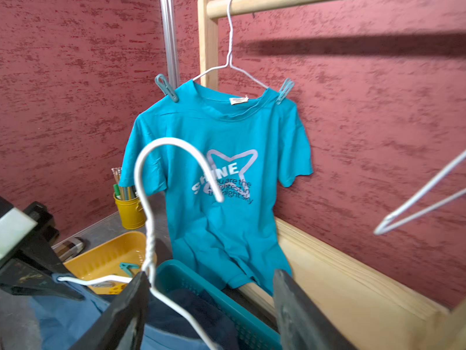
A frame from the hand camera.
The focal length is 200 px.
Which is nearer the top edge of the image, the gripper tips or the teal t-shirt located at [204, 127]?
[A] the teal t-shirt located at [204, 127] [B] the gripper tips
A
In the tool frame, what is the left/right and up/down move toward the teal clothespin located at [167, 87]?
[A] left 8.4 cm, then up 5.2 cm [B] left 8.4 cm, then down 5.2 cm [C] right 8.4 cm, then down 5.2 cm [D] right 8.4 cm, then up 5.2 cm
A
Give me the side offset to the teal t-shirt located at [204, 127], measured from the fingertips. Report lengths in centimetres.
Left 1.2 cm.
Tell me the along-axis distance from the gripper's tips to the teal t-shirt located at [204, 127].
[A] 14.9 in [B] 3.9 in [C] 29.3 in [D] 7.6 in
A
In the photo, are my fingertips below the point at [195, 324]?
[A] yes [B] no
B
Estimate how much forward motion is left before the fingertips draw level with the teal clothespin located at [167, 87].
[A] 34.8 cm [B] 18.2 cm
A
